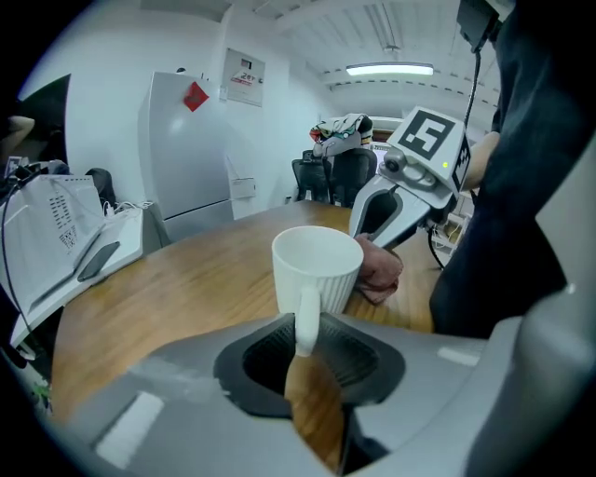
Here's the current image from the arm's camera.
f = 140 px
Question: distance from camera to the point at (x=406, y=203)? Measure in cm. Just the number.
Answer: 14.2

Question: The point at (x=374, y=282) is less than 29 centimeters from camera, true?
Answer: Yes.

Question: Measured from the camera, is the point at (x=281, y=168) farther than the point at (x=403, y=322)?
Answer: Yes.

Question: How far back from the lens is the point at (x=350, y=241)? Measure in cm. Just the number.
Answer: 14.9

